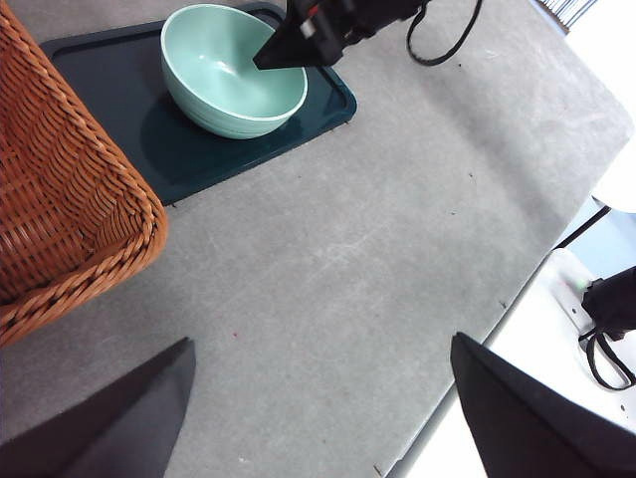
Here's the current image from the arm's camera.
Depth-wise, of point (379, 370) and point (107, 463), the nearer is point (107, 463).
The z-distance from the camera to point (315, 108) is 465 mm.
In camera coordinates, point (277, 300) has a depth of 353 mm.
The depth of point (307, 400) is 328 mm.
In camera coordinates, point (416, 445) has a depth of 349 mm.
